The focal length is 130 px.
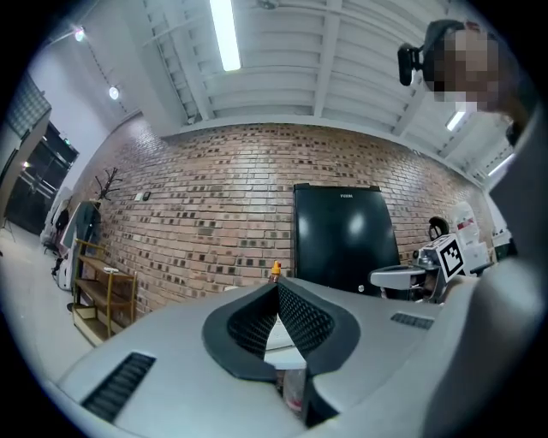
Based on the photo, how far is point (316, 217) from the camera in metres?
0.461

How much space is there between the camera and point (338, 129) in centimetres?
135.5

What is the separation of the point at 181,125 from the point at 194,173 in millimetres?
1241

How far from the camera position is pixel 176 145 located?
4.182 ft

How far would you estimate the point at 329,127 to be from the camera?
136.5 cm

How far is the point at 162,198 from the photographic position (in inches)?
37.96

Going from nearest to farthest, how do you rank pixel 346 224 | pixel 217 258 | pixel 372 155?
1. pixel 346 224
2. pixel 217 258
3. pixel 372 155

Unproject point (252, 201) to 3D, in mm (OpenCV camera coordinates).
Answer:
(-173, -121, 944)

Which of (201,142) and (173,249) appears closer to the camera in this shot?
(173,249)

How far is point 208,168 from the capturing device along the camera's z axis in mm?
1083

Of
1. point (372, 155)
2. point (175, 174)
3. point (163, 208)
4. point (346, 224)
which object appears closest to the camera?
point (346, 224)

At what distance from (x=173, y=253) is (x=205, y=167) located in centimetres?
80.9

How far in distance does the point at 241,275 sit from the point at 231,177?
0.776 m

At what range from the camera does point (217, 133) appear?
1315 mm

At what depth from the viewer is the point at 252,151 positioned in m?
1.162

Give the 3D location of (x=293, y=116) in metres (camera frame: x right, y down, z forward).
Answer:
(0.232, -1.329, 1.439)

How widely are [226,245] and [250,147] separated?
0.968 m

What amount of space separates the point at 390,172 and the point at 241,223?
1584mm

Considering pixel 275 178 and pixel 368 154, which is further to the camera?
pixel 368 154

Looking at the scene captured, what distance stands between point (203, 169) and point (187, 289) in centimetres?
100.8

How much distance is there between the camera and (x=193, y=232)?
2.768 feet

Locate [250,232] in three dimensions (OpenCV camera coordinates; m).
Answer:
(-0.168, 0.098, 0.849)

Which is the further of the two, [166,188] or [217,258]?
[166,188]
